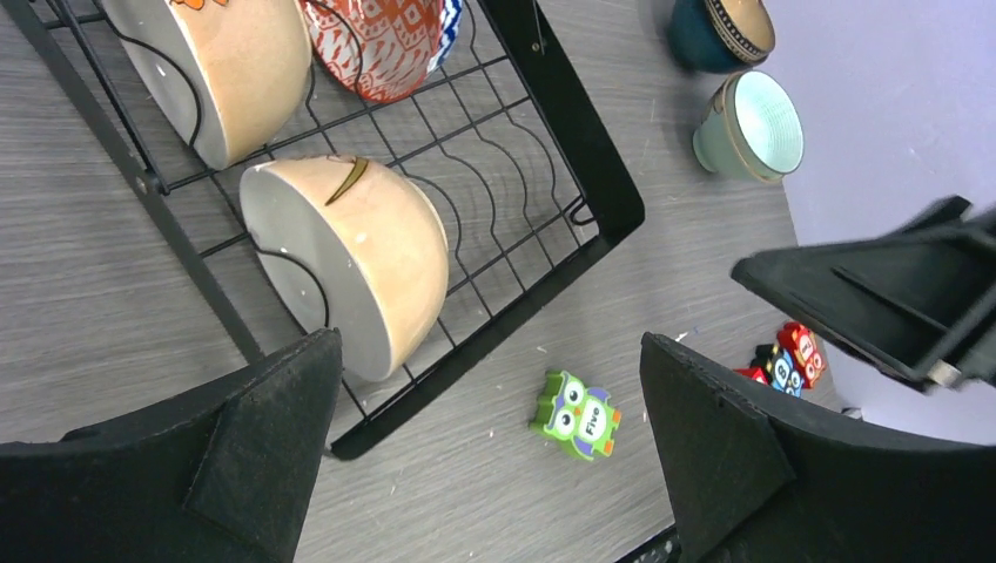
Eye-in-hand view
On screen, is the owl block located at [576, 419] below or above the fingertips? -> below
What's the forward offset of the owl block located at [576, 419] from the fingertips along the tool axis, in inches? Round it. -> 3 in
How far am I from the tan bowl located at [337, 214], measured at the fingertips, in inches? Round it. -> 4 in
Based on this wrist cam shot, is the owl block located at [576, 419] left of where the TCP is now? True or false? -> false
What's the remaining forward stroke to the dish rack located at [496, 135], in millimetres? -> 256 mm
